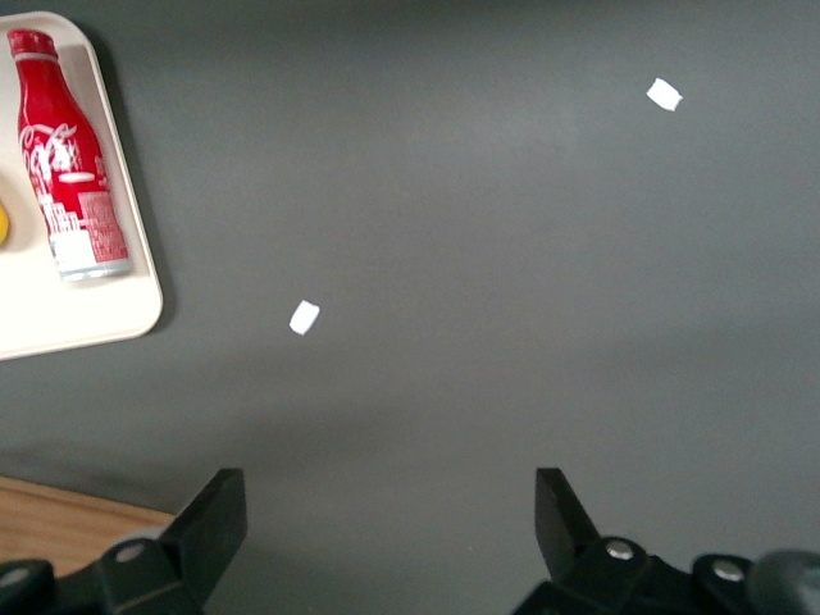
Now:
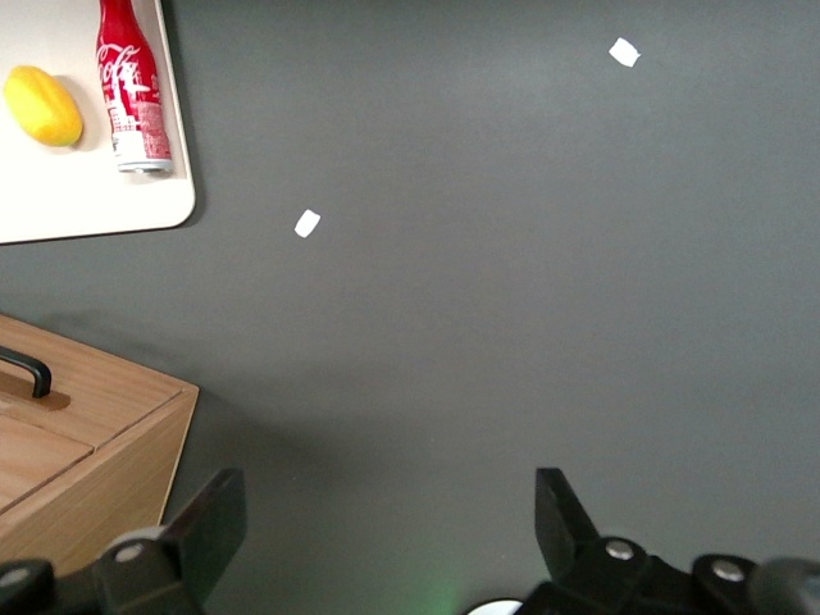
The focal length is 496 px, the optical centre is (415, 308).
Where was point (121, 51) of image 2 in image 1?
[51, 133]
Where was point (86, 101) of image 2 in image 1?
[11, 191]
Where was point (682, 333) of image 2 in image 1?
[743, 404]
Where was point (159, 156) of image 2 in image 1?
[113, 258]
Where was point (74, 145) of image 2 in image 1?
[2, 245]
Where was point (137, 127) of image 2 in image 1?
[81, 226]
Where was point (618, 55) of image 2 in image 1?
[657, 98]
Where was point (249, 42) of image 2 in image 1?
[215, 107]
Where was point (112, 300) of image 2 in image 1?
[66, 428]
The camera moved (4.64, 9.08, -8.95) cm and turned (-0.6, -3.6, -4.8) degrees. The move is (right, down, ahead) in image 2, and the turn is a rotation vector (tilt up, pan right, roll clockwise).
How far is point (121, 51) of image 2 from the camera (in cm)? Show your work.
In image 1: (51, 133)
Lens distortion: small
With the camera's turn undone = (51, 133) rotated by (0.6, 3.6, 4.8) degrees = (111, 107)
Parallax in y = 107 - 51 = 56 px
Pixels from centre = 107 - 308 = -201 px
Depth = (focal length * move down - pixels from centre * move ahead) / parallax = (496 * 9.08 - (-201) * (-8.95)) / 56 = (4503.68 - 1798.95) / 56 = 2704.73 / 56 = 48.3 cm
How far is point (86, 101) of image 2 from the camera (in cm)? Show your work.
In image 1: (11, 191)
Lens distortion: small
With the camera's turn undone = (11, 191) rotated by (0.6, 3.6, 4.8) degrees = (70, 160)
Parallax in y = 160 - 101 = 59 px
Pixels from centre = 160 - 308 = -148 px
Depth = (focal length * move down - pixels from centre * move ahead) / parallax = (496 * 9.08 - (-148) * (-8.95)) / 59 = (4503.68 - 1324.6) / 59 = 3179.08 / 59 = 53.9 cm
